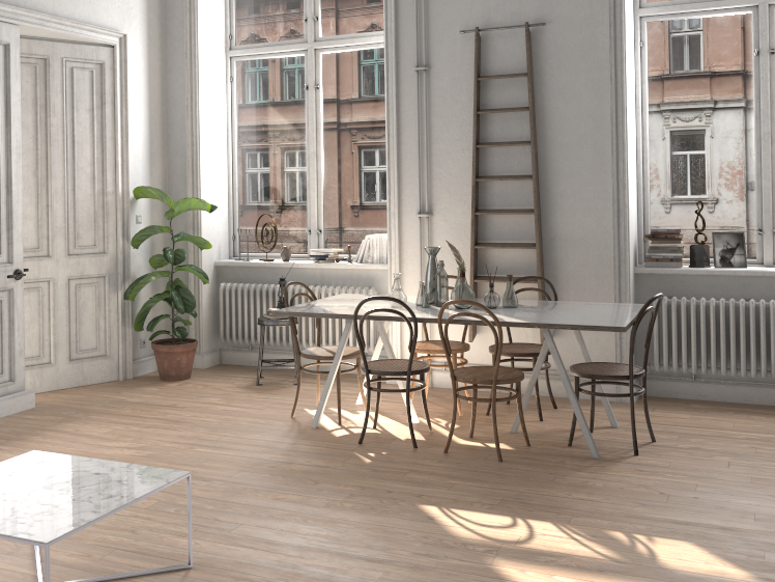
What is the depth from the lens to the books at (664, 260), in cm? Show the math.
Edges: (645, 259), (683, 260)
Actual size across the view: about 28.1 cm
Size in the image = sqrt((683 - 645)^2 + (260 - 259)^2) = 38 px
Focal length: about 920 px
Depth = focal length * actual size / size in the image = 920 * 28.1 / 38 = 680.3 cm
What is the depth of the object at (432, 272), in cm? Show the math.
Edges: (431, 245), (433, 305)
Actual size across the view: about 40.7 cm
Size in the image = sqrt((433 - 431)^2 + (305 - 245)^2) = 60 px
Depth = focal length * actual size / size in the image = 920 * 40.7 / 60 = 624.1 cm
